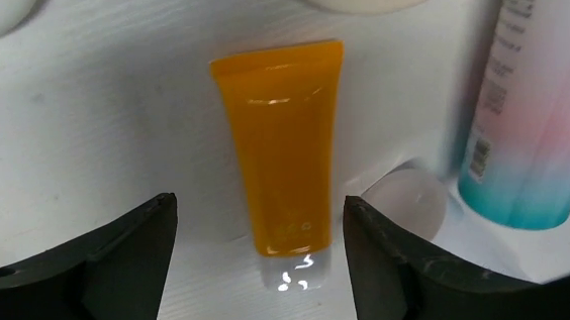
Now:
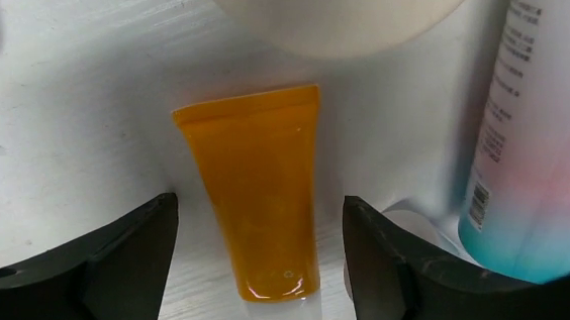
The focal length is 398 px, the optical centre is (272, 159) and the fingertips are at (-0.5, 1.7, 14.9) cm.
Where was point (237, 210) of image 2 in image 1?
[263, 162]
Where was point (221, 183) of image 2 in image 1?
[250, 134]
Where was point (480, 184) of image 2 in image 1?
[482, 138]
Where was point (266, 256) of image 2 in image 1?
[286, 209]
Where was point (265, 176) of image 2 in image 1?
[291, 128]
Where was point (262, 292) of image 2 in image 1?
[278, 246]
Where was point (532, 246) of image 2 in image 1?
[528, 190]
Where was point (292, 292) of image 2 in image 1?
[307, 246]
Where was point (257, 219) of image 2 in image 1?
[280, 172]
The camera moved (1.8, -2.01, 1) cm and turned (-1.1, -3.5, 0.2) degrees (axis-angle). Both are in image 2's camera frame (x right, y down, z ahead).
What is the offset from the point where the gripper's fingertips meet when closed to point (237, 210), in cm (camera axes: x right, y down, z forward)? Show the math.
Match in image 1: (263, 162)
Lens distortion: small
Corrected for the turn = (263, 162) rotated by (1.1, 3.5, -0.2) degrees = (287, 154)
Disparity in y = 154 − 210 = -56 px
Pixels from centre = 154 − 159 = -5 px
Depth = (focal length × move down − pixels from centre × move ahead) ÷ disparity = (398 × (-2.01) − (-5) × 1) ÷ (-56) = (-799.98 − (-5)) ÷ (-56) = -794.98 ÷ (-56) = 14.2 cm
Right of the camera = (x − centre x) × depth ÷ focal length = (237 − 272) × 14.2 ÷ 398 = -1.2 cm
Down from the camera = (y − centre y) × depth ÷ focal length = (210 − 159) × 14.2 ÷ 398 = 1.8 cm
Offset = (right, down, depth) − fingertips = (-1.2, 1.8, 14.2) − (-0.5, 1.7, 14.9) = (-0.7, 0.1, -0.7) cm
Between the fingers? yes
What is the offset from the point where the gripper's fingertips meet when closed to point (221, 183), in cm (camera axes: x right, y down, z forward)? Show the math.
Match in image 1: (250, 134)
Lens distortion: small
Corrected for the turn = (250, 134) rotated by (1.1, 3.5, -0.2) degrees = (274, 126)
Disparity in y = 126 − 183 = -57 px
Pixels from centre = 126 − 159 = -33 px
Depth = (focal length × move down − pixels from centre × move ahead) ÷ disparity = (398 × (-2.01) − (-33) × 1) ÷ (-57) = (-799.98 − (-33)) ÷ (-57) = -766.98 ÷ (-57) = 13.5 cm
Right of the camera = (x − centre x) × depth ÷ focal length = (221 − 272) × 13.5 ÷ 398 = -1.7 cm
Down from the camera = (y − centre y) × depth ÷ focal length = (183 − 159) × 13.5 ÷ 398 = 0.8 cm
Offset = (right, down, depth) − fingertips = (-1.7, 0.8, 13.5) − (-0.5, 1.7, 14.9) = (-1.2, -0.9, -1.4) cm
Between the fingers? maybe
